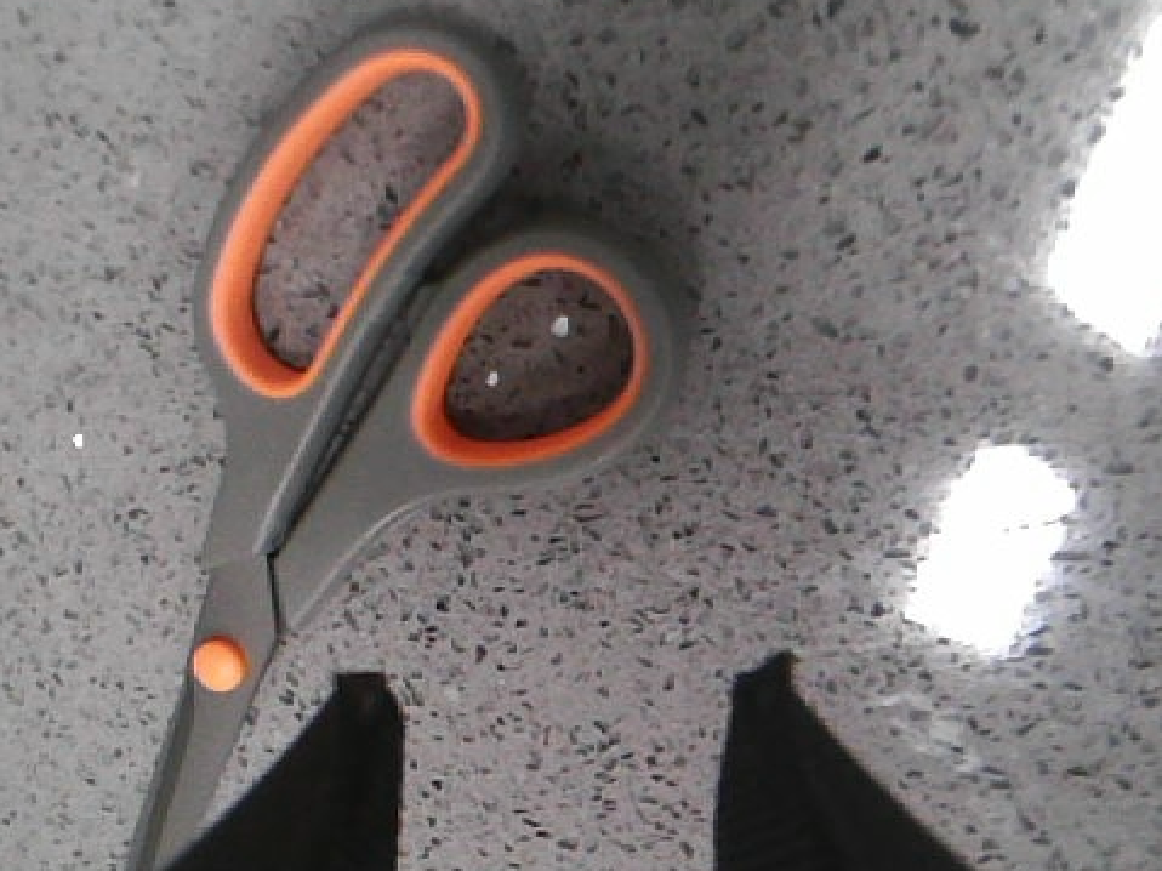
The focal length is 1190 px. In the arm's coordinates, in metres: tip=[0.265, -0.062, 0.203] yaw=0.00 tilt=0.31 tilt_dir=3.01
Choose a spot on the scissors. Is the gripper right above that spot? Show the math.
Scissors: pixel (350, 437)
Spot straight below the gripper: (714, 477)
Error right in the image ≈ -0.061 m
Error up in the image ≈ 0.001 m
Image right, in the arm's axes = (cos(yaw), sin(yaw)) = (cos(0.00), sin(0.00)) = (1.000, 0.000)
Image up, in the arm's axes = (-sin(yaw), cos(yaw)) = (0.000, 1.000)
Move = error right * image right + error up * image up = -0.061 * (1.000, 0.000) + 0.001 * (0.000, 1.000) = (-0.061, 0.001) m
Target = tip + move = (0.265, -0.062) + (-0.061, 0.001) = (0.204, -0.061) m
Length of the move = sqrt((-0.061)^2 + 0.001^2) = 0.061 m
Lined up (within 0.02 m)? 0.061 >= 0.02, so no
